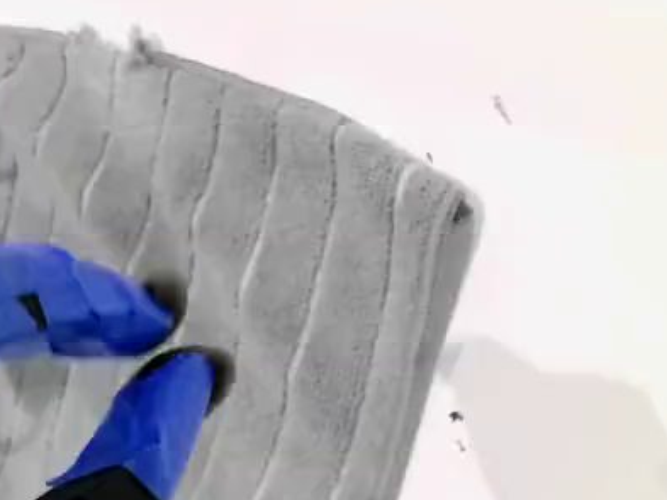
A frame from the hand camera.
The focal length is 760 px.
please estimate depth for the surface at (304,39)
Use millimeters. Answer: Roughly 238 millimeters from the viewpoint.
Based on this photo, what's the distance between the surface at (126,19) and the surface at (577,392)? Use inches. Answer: It's about 7.7 inches.
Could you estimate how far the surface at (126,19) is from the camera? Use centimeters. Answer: That's 27.4 centimeters.
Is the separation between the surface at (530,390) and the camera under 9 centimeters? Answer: Nope
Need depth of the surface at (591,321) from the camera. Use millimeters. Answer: 204 millimeters or so.
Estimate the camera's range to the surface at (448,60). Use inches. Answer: 8.5 inches, roughly.
